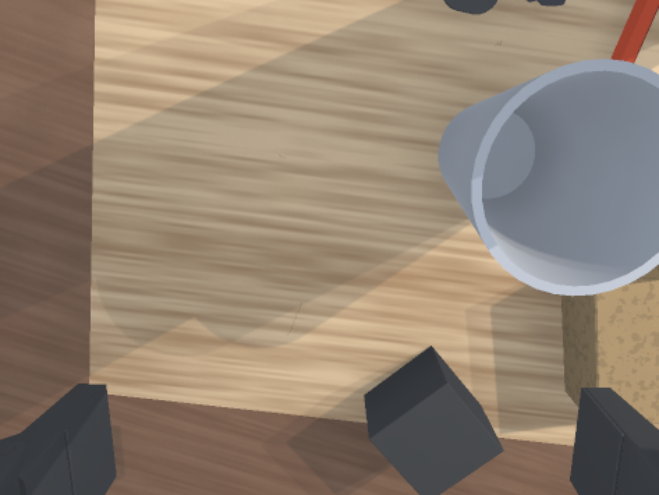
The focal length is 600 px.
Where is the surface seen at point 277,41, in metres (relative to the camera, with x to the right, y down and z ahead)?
(-0.023, -0.091, 0.272)

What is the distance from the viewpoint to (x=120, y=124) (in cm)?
28.0

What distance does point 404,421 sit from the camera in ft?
0.87

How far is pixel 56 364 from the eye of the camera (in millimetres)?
307

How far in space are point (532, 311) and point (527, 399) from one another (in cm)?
4.9

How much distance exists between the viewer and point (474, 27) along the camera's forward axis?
0.27 m

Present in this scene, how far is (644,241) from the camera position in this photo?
0.18 metres

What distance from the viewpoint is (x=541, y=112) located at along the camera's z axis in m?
0.25

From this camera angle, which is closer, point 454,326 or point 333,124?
point 333,124

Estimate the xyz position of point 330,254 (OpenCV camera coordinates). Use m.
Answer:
(0.001, 0.004, 0.294)

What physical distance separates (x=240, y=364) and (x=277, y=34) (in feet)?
0.52

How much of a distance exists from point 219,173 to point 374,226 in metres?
0.08

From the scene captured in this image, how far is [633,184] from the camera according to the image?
202 millimetres

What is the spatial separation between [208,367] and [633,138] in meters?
0.22

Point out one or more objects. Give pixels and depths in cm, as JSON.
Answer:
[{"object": "block", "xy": [429, 425], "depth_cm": 26.6}, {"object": "pencil", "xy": [647, 3], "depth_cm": 25.9}, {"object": "cup", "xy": [578, 174], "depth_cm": 23.8}]

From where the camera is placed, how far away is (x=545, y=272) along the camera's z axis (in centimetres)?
18.9
